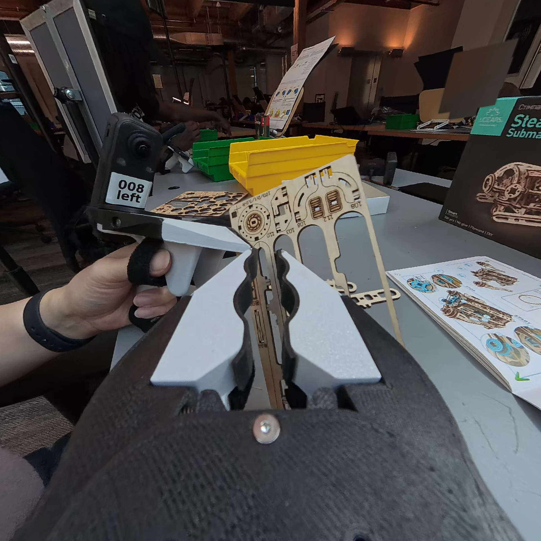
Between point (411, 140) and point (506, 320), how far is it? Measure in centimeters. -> Roughly 242.6 centimeters in a straight line.
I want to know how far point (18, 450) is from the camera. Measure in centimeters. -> Looks like 76.1 centimeters.
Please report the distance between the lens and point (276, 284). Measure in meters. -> 0.140 meters or so.
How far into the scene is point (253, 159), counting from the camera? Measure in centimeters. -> Approximately 49.7 centimeters.
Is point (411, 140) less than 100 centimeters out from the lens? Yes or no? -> no
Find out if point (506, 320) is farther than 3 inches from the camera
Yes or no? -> yes
